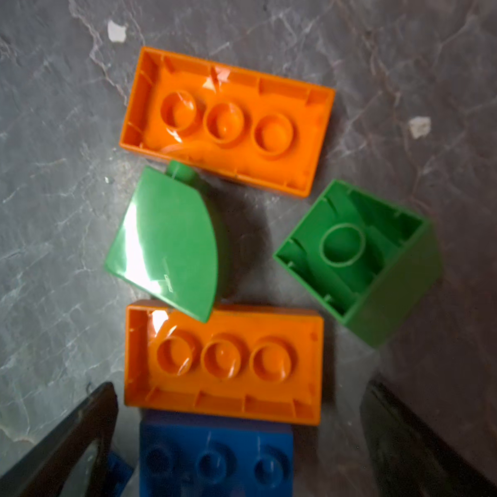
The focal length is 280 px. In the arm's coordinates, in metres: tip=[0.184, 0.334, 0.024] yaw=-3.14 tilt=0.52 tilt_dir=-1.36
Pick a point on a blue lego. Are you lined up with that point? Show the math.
Blue lego: at (213, 456)
Going straight down, the gripper lands at: (231, 400)
Gap right in the image ≈ -0.005 m
Gap up in the image ≈ -0.012 m
Image right, in the arm's axes = (cos(yaw), sin(yaw)) = (cos(-3.14), sin(-3.14)) = (-1.000, -0.002)
Image up, in the arm's axes = (-sin(yaw), cos(yaw)) = (0.002, -1.000)
Move = gap right × image right + gap up × image up = -0.005 × (-1.000, -0.002) + (-0.012) × (0.002, -1.000) = (0.005, 0.012) m
Goal = tip + move = (0.184, 0.334) + (0.005, 0.012) = (0.189, 0.346) m
Distance to move = √(0.005² + 0.012²) = 0.013 m
Lined up (within 0.02 m)? 0.013 < 0.02, so yes
